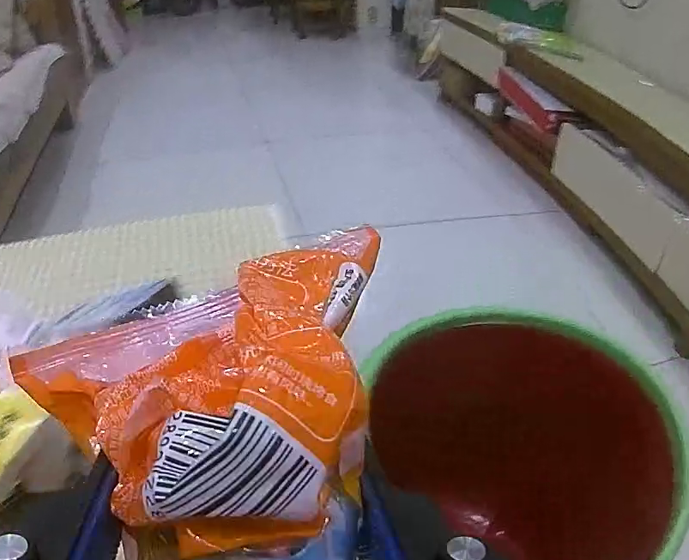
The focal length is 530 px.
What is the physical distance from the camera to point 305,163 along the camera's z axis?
161.0 cm

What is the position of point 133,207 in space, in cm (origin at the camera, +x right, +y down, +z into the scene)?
(-58.5, -21.3, 139.4)

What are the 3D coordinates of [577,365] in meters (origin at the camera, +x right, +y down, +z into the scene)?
(0.187, 0.063, 0.387)

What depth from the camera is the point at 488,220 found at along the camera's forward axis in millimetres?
1402

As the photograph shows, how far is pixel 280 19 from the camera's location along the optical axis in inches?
134.55

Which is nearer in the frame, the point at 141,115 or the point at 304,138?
the point at 304,138

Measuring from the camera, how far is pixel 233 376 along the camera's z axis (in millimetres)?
96

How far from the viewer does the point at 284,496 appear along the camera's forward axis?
0.081 meters

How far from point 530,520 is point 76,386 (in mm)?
437

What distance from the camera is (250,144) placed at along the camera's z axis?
1.718 metres

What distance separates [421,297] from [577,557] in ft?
2.600

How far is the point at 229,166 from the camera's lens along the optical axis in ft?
5.202

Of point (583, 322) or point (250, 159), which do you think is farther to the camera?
point (250, 159)

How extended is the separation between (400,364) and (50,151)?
1.844 m

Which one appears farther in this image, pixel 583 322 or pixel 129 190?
pixel 129 190

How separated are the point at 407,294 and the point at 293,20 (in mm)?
2618

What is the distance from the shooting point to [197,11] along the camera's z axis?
393.4cm

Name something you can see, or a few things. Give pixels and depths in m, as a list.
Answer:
- crumpled orange plastic snack bag [234,402]: 0.087 m
